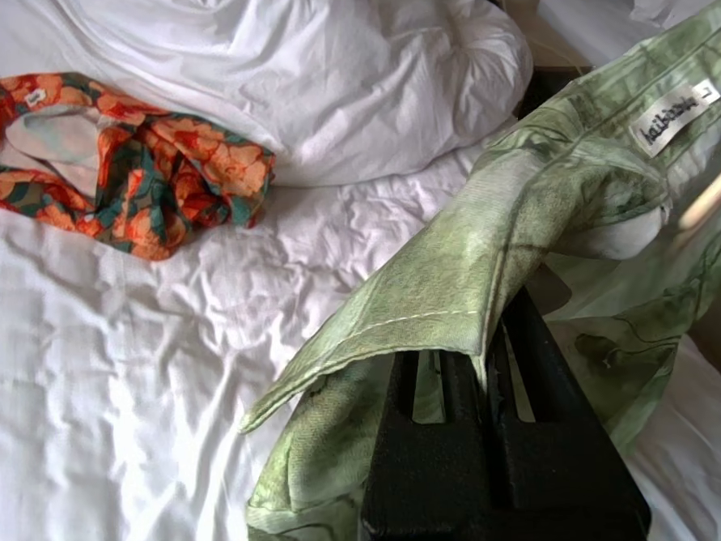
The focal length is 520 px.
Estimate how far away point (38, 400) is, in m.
0.573
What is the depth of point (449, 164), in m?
0.993
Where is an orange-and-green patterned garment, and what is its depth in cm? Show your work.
Location: (117, 168)
Opposite edges: (86, 234), (133, 98)
Size in the image = sqrt((133 - 86)^2 + (234 - 98)^2) = 144 px
Real size ≈ 21.2 cm
Depth = focal length * real size / size in the image = 520 * 21.2 / 144 = 76.6 cm
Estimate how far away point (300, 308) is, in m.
0.722
